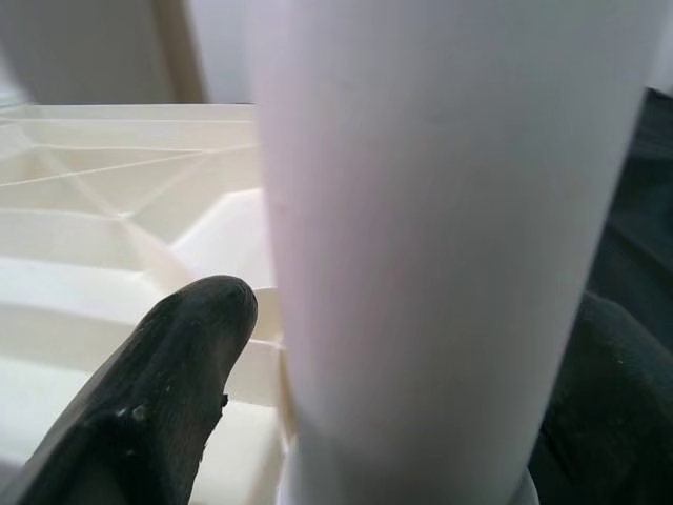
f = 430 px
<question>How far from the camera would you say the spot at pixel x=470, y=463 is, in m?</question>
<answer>0.061 m</answer>
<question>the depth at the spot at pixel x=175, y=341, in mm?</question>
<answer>67 mm</answer>
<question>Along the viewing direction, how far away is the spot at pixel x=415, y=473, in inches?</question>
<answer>2.4 in</answer>
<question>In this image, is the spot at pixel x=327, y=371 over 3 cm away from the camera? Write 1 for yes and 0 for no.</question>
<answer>1</answer>
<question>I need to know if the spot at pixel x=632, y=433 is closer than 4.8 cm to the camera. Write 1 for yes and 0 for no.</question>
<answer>0</answer>
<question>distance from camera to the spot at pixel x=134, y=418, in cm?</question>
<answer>5.6 cm</answer>
